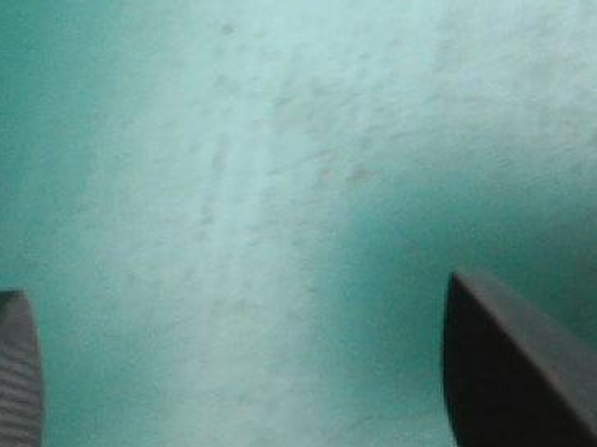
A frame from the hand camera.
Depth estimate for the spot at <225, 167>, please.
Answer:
I'd say 30.8 cm.
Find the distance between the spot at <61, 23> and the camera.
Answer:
It's roughly 29.5 cm from the lens.
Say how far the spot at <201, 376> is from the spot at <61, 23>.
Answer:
Best guess: 14.1 cm.
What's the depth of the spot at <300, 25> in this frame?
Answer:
Estimated at 32.4 cm.
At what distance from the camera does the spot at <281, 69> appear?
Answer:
It's about 32.0 cm away.
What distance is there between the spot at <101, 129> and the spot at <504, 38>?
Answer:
About 17.6 cm, straight-line.
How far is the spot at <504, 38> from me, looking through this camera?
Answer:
Close to 34.9 cm.
